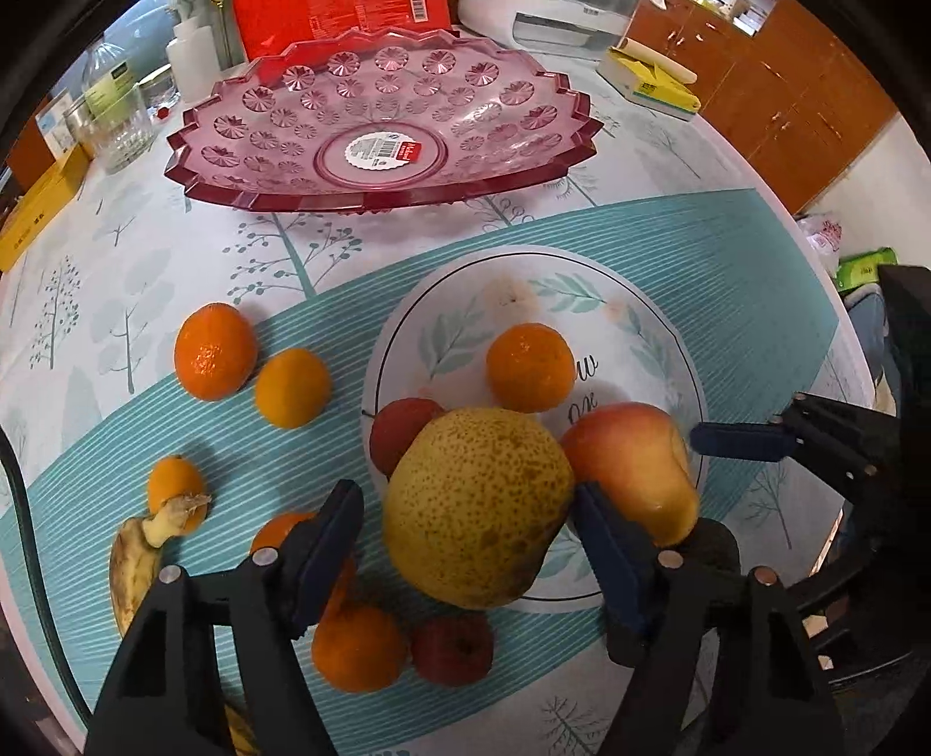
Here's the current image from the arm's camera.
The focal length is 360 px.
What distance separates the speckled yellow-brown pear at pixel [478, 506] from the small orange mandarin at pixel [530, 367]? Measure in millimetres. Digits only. 70
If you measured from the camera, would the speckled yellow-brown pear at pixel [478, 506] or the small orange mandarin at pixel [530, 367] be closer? speckled yellow-brown pear
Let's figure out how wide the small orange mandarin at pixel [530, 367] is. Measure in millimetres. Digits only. 39
